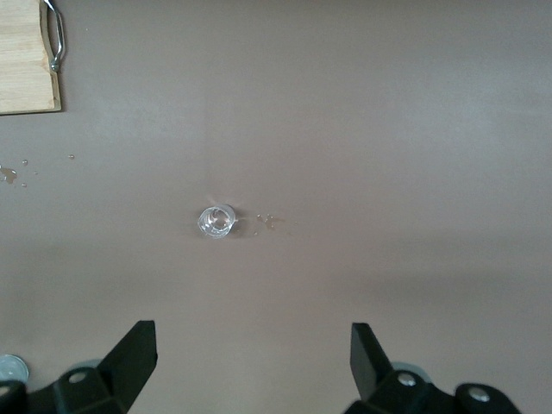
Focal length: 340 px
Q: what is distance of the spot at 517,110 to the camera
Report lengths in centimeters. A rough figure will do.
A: 52 centimeters.
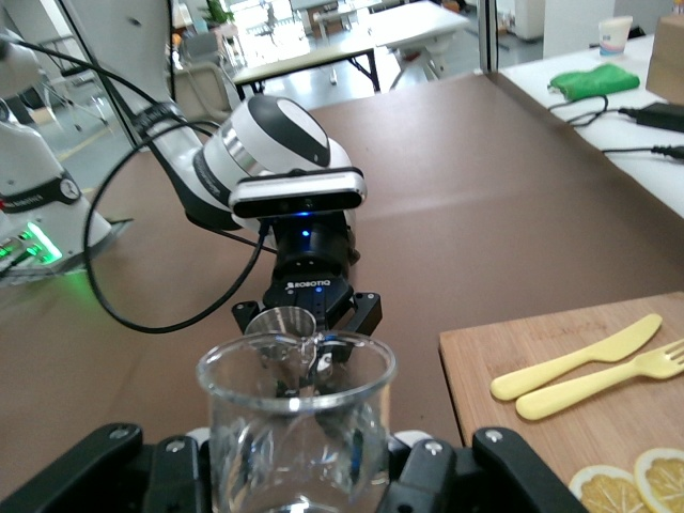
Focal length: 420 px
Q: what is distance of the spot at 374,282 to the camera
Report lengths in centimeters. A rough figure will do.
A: 54 centimeters.
